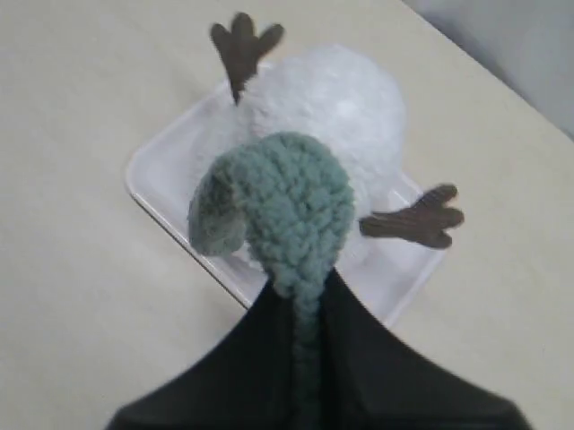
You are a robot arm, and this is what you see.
3D distance between the spot at pixel (477, 321) and the spot at pixel (337, 298) - 14.1in
viewer distance to the spot at pixel (337, 298) - 3.8in
the spot at pixel (57, 360) depth (from camera) - 13.1in
sensor-to-spot at pixel (489, 289) distance - 16.4in
range to the spot at pixel (113, 51) - 17.4in
closer to viewer the spot at pixel (320, 317) vs the spot at pixel (55, 374) - the spot at pixel (320, 317)
